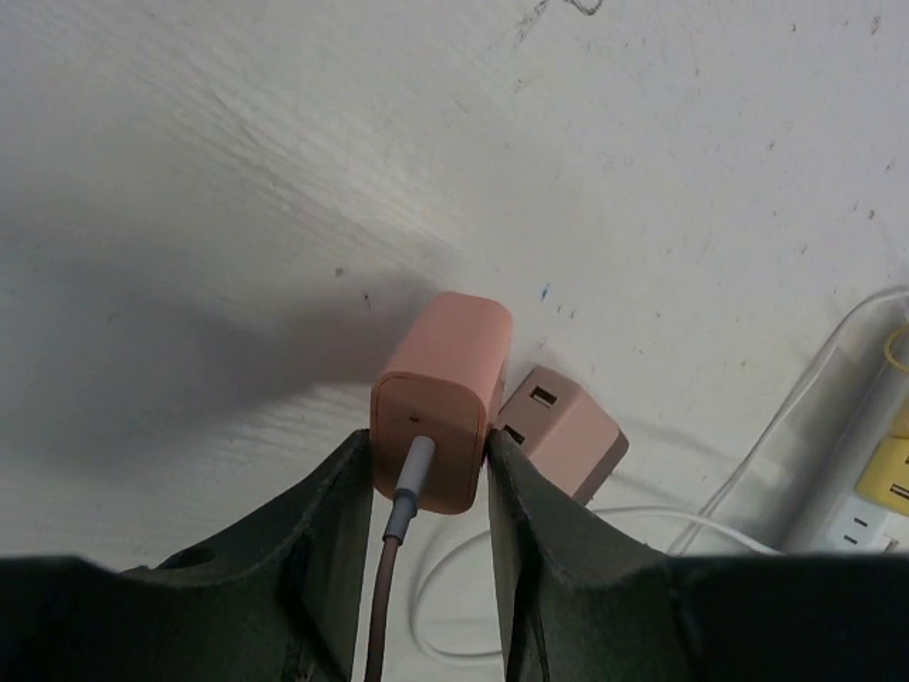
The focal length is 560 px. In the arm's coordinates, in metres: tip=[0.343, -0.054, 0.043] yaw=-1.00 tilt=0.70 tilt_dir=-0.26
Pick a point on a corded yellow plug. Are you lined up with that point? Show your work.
Corded yellow plug: at (885, 479)
Going straight down, the gripper lands at: (433, 437)
Gap right in the image ≈ 0.282 m
Gap up in the image ≈ -0.110 m
Image right, in the arm's axes = (cos(yaw), sin(yaw)) = (cos(-1.00), sin(-1.00)) = (0.540, -0.841)
Image up, in the arm's axes = (-sin(yaw), cos(yaw)) = (0.841, 0.540)
Move = gap right × image right + gap up × image up = 0.282 × (0.540, -0.841) + (-0.110) × (0.841, 0.540) = (0.060, -0.297) m
Goal = tip + move = (0.343, -0.054) + (0.060, -0.297) = (0.403, -0.351) m
Distance to move = √(0.060² + (-0.297)²) = 0.303 m
Lined up (within 0.02 m)? 0.303 ≥ 0.02, so no
